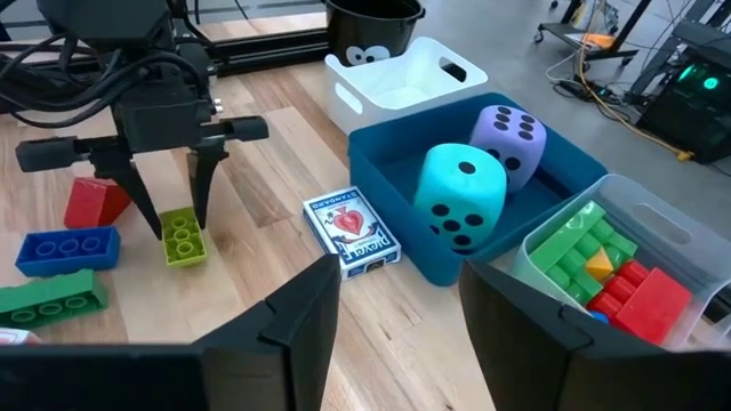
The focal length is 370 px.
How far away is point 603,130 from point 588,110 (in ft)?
0.75

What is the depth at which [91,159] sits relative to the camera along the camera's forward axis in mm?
285

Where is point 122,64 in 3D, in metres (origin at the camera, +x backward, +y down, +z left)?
(-0.268, -0.104, 0.176)

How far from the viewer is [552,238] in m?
0.34

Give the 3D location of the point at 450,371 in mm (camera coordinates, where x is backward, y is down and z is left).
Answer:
(-312, 138, -71)

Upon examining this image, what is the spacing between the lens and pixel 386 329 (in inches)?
12.92

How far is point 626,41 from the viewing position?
3.16 metres

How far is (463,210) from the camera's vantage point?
13.79 inches

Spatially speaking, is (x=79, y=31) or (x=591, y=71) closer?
(x=79, y=31)

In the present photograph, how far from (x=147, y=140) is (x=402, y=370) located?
26.2 centimetres

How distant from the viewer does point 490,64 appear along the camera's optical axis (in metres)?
2.79

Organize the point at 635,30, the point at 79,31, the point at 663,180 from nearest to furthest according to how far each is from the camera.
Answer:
the point at 79,31, the point at 663,180, the point at 635,30

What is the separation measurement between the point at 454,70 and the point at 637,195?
30.5 cm

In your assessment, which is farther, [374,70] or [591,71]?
[591,71]

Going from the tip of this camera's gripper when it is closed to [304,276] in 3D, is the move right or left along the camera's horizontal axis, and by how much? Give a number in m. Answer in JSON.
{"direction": "left", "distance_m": 0.025}

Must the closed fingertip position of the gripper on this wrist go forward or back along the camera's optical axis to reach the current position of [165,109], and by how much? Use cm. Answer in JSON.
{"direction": "forward", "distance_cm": 14.6}

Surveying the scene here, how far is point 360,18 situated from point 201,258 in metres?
0.38

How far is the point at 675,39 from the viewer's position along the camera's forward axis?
235.0 centimetres

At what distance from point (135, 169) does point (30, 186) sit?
0.553 ft

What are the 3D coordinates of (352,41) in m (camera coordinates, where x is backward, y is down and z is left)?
(-0.533, -0.238, 0.019)

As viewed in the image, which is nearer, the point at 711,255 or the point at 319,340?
the point at 319,340

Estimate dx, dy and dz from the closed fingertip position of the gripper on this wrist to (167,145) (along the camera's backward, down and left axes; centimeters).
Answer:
(-16.2, -6.4, 15.6)

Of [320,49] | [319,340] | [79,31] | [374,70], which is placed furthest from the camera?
[320,49]

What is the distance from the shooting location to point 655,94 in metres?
2.44

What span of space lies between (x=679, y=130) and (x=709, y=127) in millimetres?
144

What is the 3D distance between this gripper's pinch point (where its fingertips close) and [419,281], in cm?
26.8

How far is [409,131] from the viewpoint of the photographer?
45.5 cm
